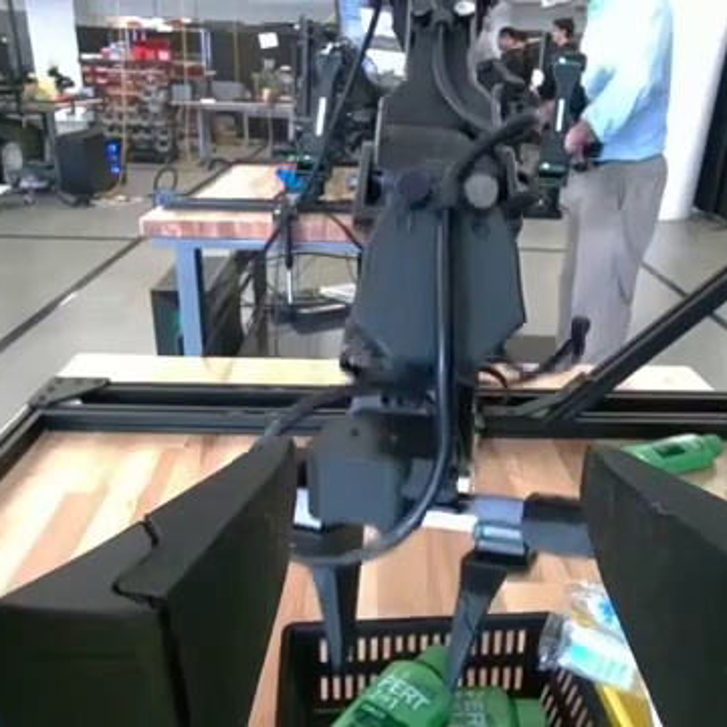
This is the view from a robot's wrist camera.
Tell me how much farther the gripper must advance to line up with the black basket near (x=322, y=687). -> 0.182 m
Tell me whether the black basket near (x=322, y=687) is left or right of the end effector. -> Left
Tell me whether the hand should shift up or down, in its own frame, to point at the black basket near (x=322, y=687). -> Down
